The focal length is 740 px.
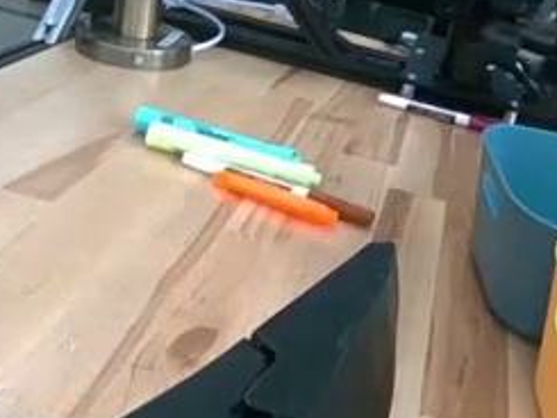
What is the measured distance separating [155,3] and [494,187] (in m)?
0.399

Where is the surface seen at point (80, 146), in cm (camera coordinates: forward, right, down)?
(52.5, -12.6, -4.3)

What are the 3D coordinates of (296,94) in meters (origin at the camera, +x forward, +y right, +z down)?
(0.685, 0.018, -0.106)

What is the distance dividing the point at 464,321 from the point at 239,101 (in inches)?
12.46

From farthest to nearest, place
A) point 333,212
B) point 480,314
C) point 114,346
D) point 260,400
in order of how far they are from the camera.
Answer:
point 333,212 > point 480,314 > point 114,346 > point 260,400

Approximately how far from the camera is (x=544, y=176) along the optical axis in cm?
47.7

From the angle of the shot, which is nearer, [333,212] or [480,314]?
[480,314]

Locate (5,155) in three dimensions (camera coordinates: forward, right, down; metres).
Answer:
(0.500, -0.163, -0.035)

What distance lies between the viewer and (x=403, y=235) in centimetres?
48.7

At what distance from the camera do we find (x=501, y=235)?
1.273 ft

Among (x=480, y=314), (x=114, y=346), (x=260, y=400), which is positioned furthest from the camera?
(x=480, y=314)

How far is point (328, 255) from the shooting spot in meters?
0.451

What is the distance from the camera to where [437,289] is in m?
0.434

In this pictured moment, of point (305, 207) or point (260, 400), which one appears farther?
point (305, 207)

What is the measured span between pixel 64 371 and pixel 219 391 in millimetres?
289

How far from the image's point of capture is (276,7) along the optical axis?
2.689ft

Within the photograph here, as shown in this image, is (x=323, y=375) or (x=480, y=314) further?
(x=480, y=314)

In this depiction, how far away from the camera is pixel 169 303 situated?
39.0 centimetres

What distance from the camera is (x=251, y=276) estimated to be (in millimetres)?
421

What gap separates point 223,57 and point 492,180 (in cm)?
39.5

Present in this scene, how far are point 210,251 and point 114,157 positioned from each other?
0.122m

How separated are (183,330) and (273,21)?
49.9cm

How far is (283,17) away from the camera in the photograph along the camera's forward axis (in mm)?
812
